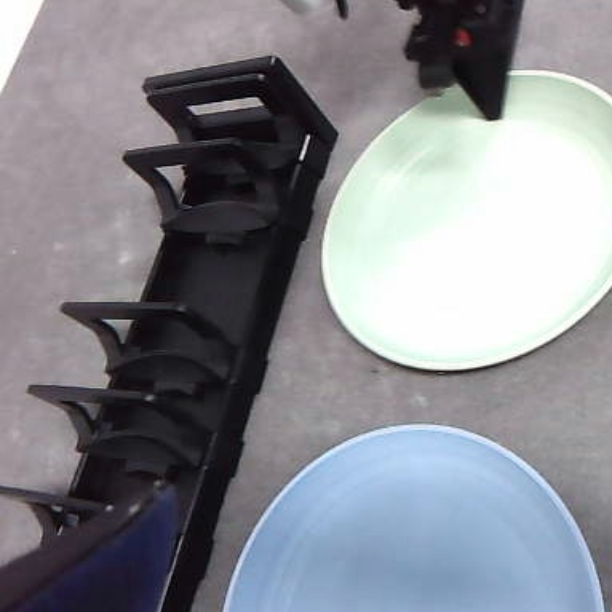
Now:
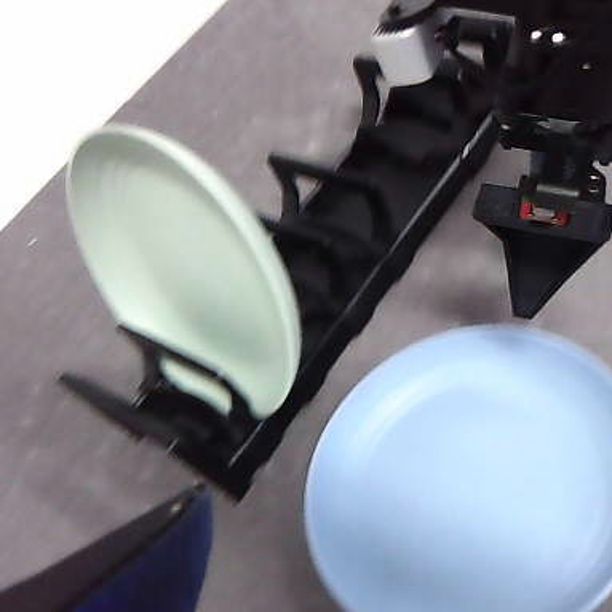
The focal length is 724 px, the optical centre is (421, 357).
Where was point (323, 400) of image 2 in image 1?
[217, 572]
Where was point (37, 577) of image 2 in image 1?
on the gripper
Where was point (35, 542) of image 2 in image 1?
out of view
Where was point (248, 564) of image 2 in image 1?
out of view
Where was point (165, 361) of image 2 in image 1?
hidden
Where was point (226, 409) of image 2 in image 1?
out of view
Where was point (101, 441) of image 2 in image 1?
out of view
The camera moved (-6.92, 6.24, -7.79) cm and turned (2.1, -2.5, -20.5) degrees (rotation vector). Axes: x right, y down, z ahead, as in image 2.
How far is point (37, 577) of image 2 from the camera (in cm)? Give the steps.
Same point in image 1: it moves with the camera, so can't triangulate
Depth ≈ 9.5 cm
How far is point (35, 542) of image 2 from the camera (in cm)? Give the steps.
Same point in image 1: out of view, so can't triangulate
Depth ≈ 50.4 cm
